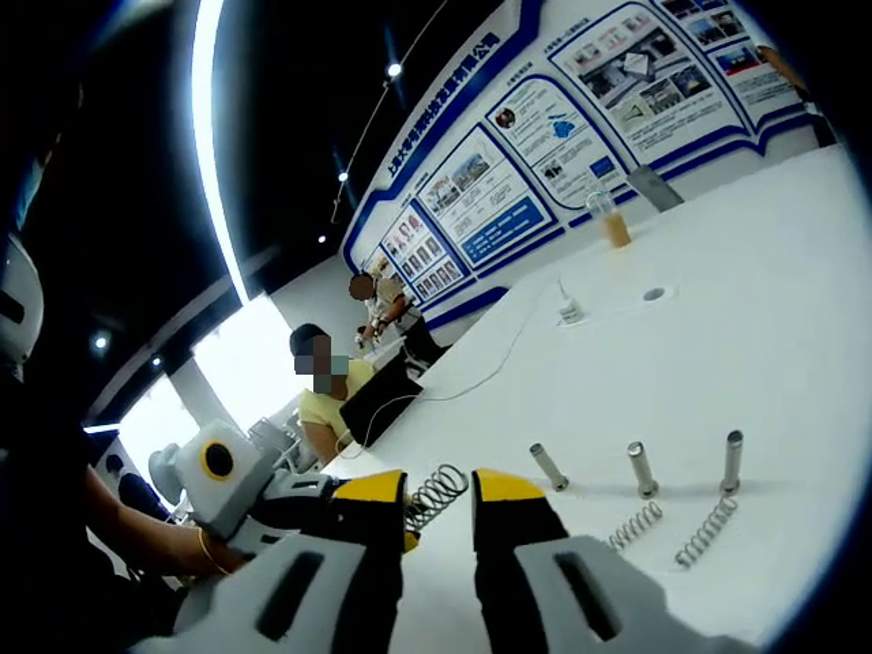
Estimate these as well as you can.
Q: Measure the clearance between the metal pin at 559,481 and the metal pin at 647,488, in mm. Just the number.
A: 75
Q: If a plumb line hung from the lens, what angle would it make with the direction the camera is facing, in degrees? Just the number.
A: 83
